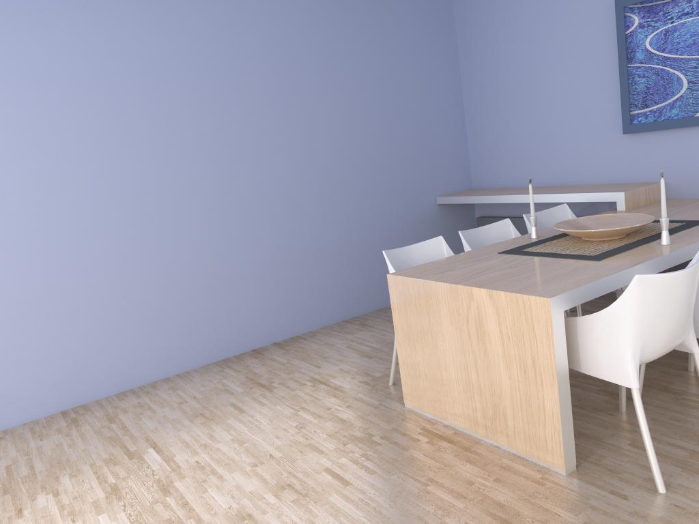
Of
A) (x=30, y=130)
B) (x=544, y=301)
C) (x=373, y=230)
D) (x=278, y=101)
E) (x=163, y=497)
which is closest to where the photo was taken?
(x=544, y=301)

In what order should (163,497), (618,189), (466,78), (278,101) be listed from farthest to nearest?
(466,78)
(278,101)
(618,189)
(163,497)

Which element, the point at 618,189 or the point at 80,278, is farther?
the point at 618,189

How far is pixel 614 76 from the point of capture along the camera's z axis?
4.30 metres

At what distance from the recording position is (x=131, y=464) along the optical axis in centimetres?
298

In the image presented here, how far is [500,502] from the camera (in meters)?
2.25

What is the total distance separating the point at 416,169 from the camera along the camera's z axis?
530 cm

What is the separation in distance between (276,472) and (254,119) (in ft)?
8.73

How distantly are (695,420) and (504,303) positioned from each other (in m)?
1.04

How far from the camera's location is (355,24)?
191 inches

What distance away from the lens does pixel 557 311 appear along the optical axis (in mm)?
2257

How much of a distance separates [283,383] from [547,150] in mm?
2841

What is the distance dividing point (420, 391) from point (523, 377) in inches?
28.6

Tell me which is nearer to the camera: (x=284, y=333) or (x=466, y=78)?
(x=284, y=333)

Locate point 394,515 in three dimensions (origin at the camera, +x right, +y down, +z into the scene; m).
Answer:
(0.17, 0.95, 2.26)

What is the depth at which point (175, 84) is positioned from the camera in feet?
13.5

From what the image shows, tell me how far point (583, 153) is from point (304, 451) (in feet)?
10.4

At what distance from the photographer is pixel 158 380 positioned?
4.18 meters

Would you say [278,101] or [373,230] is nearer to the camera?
[278,101]

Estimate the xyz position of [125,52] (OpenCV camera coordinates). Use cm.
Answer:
(-145, -136, 391)

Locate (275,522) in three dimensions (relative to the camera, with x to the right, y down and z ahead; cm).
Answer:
(-28, 100, 233)

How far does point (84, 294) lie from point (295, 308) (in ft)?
5.08

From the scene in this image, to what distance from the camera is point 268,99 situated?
448cm
